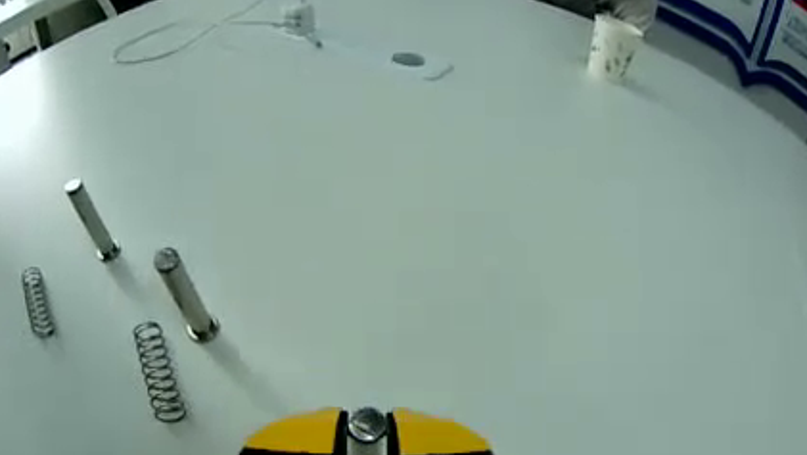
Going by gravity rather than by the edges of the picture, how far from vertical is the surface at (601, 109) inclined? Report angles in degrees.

90

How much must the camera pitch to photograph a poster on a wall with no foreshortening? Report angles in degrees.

45

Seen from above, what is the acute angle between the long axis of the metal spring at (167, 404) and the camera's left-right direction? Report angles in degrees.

58

